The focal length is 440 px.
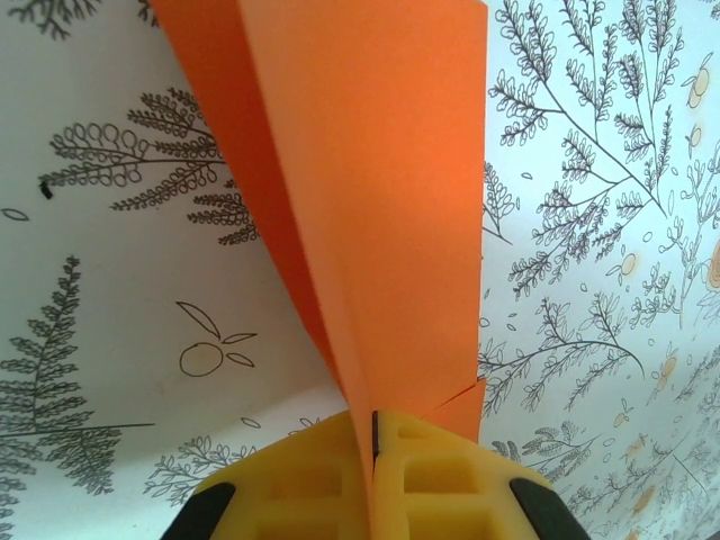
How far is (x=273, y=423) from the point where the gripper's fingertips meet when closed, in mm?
26

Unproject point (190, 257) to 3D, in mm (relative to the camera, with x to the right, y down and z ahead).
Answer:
(-33, -3, 83)

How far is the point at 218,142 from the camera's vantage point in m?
0.078

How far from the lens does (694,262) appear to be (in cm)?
20.3

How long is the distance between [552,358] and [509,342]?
0.030 m

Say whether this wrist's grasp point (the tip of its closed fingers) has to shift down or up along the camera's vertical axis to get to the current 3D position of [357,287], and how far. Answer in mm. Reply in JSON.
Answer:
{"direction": "up", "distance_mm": 30}

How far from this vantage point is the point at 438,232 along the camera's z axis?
0.367 feet

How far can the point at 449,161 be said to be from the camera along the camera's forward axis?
0.351 ft

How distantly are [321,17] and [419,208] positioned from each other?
0.151 feet

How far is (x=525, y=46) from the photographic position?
0.359 feet

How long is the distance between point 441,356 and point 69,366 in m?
0.091

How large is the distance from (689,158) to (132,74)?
0.634ft

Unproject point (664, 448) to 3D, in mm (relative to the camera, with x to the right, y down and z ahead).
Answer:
(182, 108, 263)

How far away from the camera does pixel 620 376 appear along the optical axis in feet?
0.653

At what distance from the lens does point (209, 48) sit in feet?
0.236

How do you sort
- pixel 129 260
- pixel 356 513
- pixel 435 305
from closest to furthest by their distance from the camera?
pixel 356 513
pixel 129 260
pixel 435 305

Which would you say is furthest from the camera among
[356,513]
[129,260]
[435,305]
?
[435,305]

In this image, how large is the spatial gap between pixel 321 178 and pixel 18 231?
2.04 inches

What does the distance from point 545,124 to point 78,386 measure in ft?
0.417

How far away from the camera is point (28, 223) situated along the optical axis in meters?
0.068

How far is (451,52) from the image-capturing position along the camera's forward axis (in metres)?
0.098

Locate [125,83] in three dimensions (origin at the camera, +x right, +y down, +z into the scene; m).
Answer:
(-0.038, -0.030, 0.069)

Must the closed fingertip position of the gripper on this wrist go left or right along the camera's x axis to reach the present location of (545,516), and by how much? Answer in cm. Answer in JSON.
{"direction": "right", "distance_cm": 2.1}

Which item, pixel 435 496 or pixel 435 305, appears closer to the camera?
pixel 435 496

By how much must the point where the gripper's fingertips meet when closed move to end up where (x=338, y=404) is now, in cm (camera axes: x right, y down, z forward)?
(-0.8, 0.0, 2.0)

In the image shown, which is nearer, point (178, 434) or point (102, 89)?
point (102, 89)

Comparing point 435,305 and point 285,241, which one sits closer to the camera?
point 285,241
